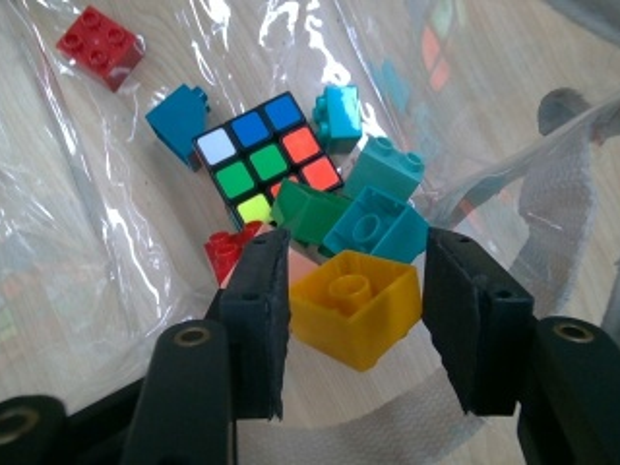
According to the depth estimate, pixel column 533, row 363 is 6.4 cm from the camera.
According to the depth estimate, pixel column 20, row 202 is 24.4 cm from the camera.
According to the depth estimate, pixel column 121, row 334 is 24.3 cm from the camera.
